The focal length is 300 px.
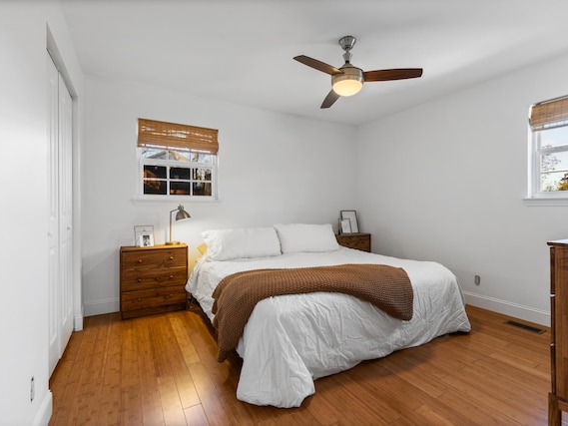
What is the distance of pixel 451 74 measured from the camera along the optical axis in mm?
2957

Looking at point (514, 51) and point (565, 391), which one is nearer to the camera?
point (565, 391)

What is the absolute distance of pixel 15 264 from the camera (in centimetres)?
121

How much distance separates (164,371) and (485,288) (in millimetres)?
3227

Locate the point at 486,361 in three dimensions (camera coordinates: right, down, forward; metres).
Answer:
(1.48, 1.08, 2.08)

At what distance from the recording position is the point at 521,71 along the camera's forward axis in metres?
2.80

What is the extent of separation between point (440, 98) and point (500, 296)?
239cm

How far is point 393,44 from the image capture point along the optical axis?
8.02 feet

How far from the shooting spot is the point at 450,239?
11.4ft

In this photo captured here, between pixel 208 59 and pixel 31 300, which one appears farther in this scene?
pixel 208 59

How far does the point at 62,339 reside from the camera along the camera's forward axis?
2.28m

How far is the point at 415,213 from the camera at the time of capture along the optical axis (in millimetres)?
3898

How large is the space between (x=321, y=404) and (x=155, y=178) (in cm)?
295

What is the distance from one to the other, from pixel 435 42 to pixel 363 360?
2.60 meters

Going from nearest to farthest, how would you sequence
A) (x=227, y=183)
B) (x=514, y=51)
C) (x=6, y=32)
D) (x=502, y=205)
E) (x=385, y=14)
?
(x=6, y=32) → (x=385, y=14) → (x=514, y=51) → (x=502, y=205) → (x=227, y=183)

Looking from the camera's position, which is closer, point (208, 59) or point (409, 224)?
point (208, 59)

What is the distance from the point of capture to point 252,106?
158 inches

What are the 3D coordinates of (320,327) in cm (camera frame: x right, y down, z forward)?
(24, 75, 191)

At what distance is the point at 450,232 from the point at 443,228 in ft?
0.33

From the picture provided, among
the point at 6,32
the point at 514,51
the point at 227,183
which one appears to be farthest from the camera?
the point at 227,183

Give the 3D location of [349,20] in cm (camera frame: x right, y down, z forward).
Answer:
(49, -141, 215)

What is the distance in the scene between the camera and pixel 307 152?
4468 mm

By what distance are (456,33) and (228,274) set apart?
268 centimetres
